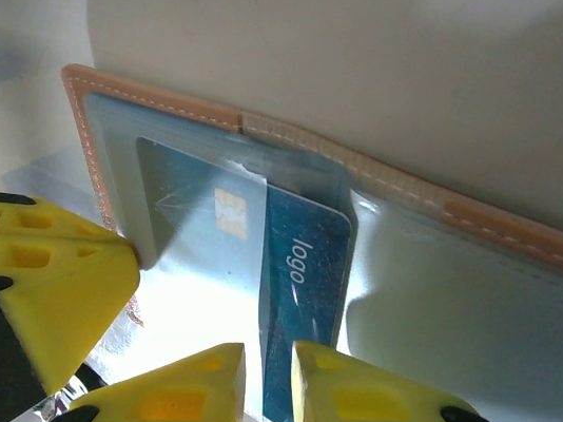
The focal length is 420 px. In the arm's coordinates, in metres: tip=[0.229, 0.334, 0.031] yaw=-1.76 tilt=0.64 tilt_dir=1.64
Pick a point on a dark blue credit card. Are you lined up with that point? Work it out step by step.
Dark blue credit card: at (306, 255)
Spot straight below the gripper: (293, 333)
Gap right in the picture ≈ 0.000 m
Gap up in the picture ≈ 0.025 m
Picture right, in the arm's axes = (cos(yaw), sin(yaw)) = (cos(-1.76), sin(-1.76)) = (-0.188, -0.982)
Picture up, in the arm's axes = (-sin(yaw), cos(yaw)) = (0.982, -0.188)
Move = gap right * picture right + gap up * picture up = 0.000 * (-0.188, -0.982) + 0.025 * (0.982, -0.188) = (0.025, -0.005) m
Target = tip + move = (0.229, 0.334) + (0.025, -0.005) = (0.254, 0.329) m
Length of the move = sqrt(0.025^2 + (-0.005)^2) = 0.025 m
Lined up (within 0.02 m)? 0.025 >= 0.02, so no
